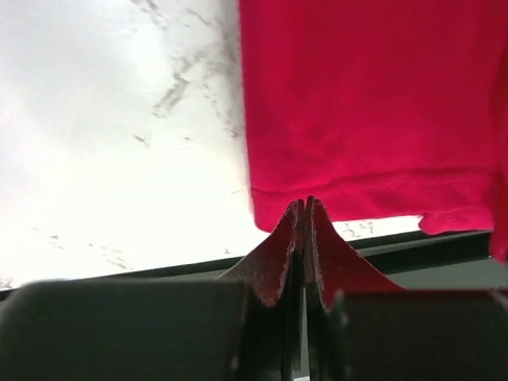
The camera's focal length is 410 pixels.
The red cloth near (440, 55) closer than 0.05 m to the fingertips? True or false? false
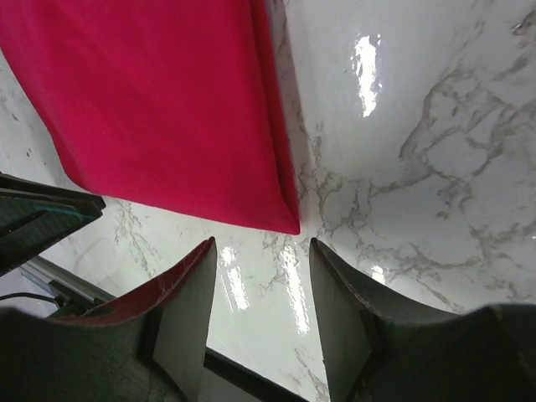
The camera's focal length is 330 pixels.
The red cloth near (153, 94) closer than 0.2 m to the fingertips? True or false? true
